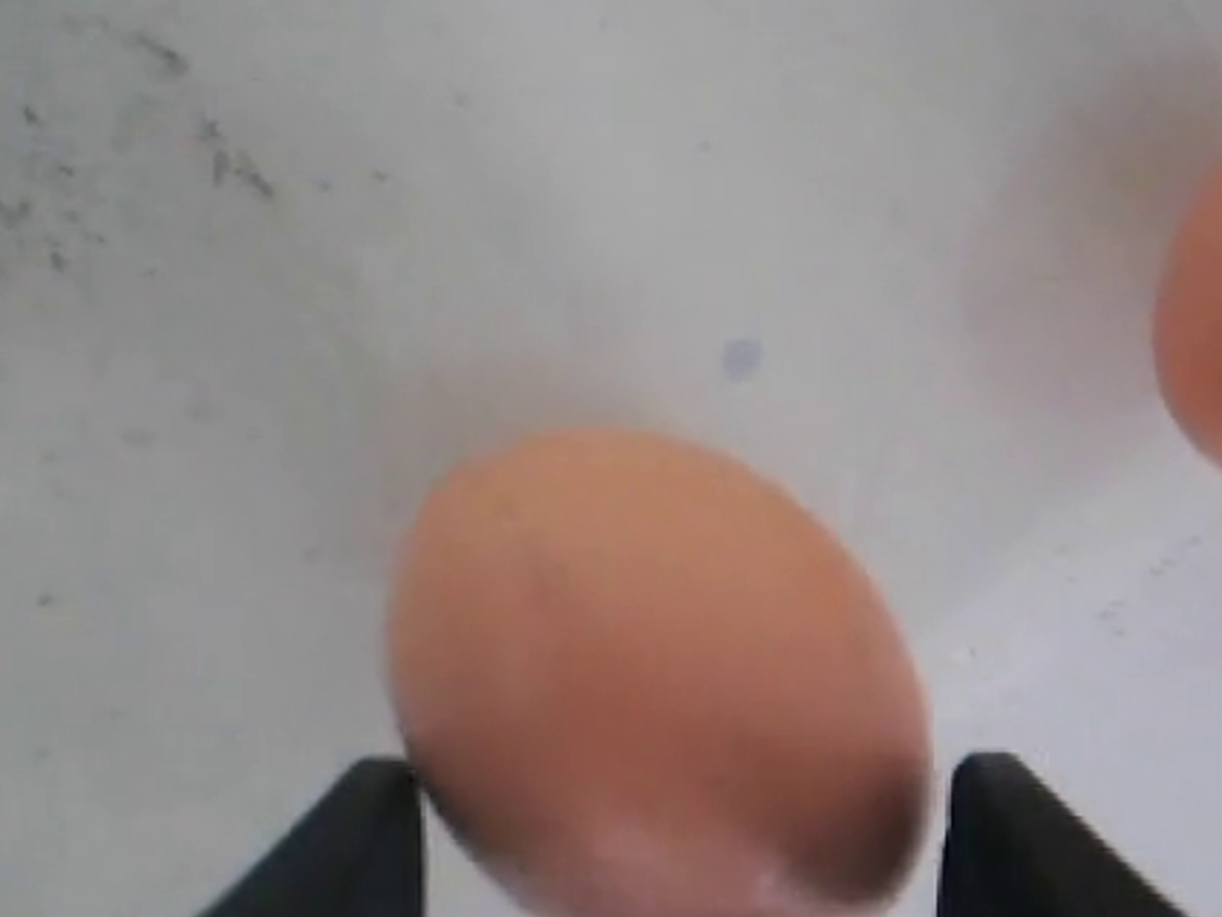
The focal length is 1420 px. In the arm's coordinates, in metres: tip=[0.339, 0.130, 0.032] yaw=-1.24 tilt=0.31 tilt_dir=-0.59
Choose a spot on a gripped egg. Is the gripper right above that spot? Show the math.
Gripped egg: at (649, 684)
Where the gripper would land: (692, 856)
Offset right in the picture ≈ -0.007 m
Offset up in the picture ≈ 0.018 m
Picture right, in the arm's axes = (cos(yaw), sin(yaw)) = (cos(-1.24), sin(-1.24)) = (0.325, -0.946)
Picture up, in the arm's axes = (-sin(yaw), cos(yaw)) = (0.946, 0.325)
Move = offset right · picture right + offset up · picture up = -0.007 · (0.325, -0.946) + 0.018 · (0.946, 0.325) = (0.015, 0.012) m
Target = tip + move = (0.339, 0.130) + (0.015, 0.012) = (0.354, 0.142) m
Length of the move = √(0.015² + 0.012²) = 0.019 m
Lined up (within 0.02 m)? 0.019 < 0.02, so yes
